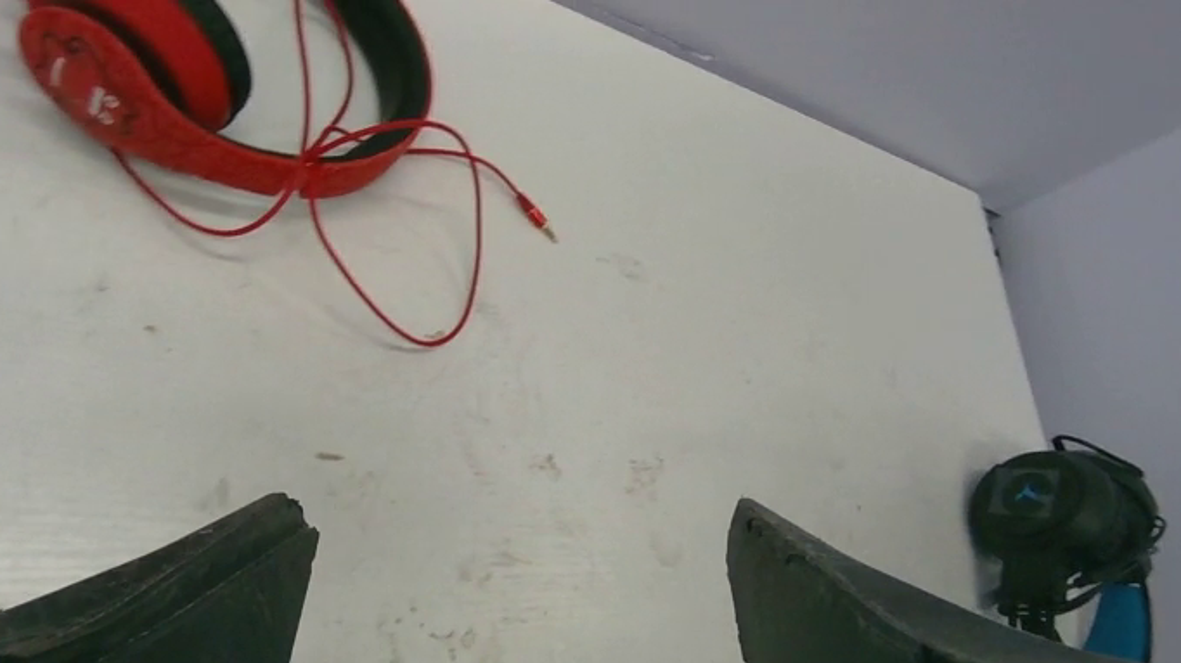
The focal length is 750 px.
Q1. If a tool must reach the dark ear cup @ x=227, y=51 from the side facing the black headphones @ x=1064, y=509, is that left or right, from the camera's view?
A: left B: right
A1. B

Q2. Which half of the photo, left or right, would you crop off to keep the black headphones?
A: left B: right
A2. A

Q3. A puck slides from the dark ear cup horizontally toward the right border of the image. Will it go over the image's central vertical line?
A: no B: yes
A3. B

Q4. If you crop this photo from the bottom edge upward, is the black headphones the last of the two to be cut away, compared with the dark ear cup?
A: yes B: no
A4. B

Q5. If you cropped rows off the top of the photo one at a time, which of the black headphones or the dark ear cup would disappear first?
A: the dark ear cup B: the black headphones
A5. A

